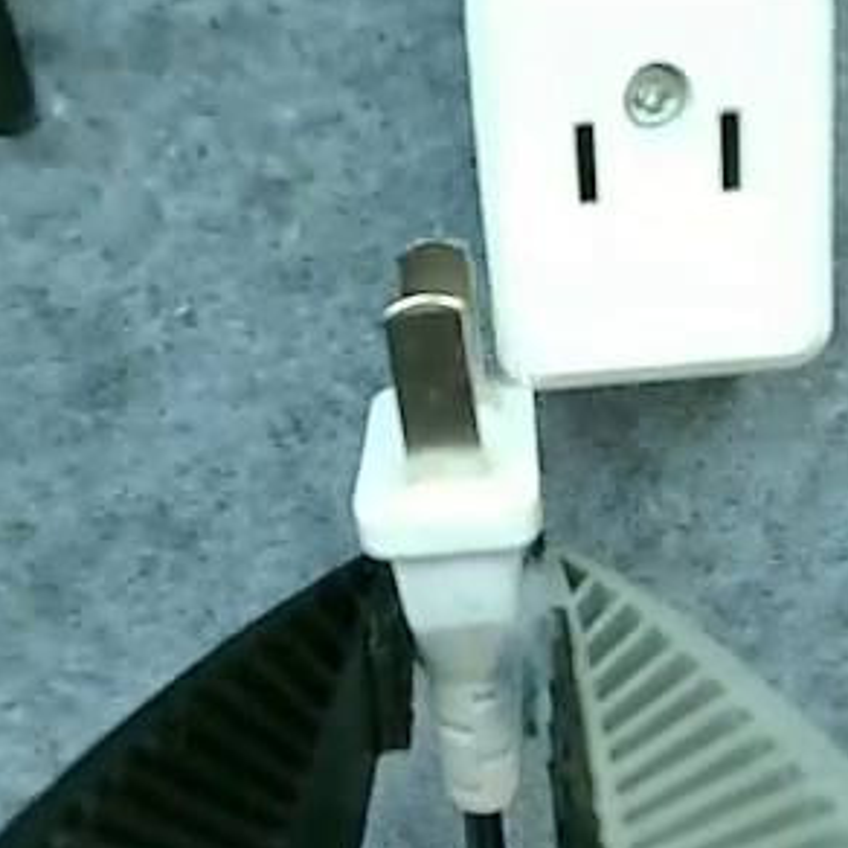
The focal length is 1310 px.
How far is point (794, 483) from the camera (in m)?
0.141
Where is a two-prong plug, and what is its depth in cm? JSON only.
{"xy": [445, 500], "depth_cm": 11.3}
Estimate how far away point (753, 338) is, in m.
0.113
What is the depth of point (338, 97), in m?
0.127
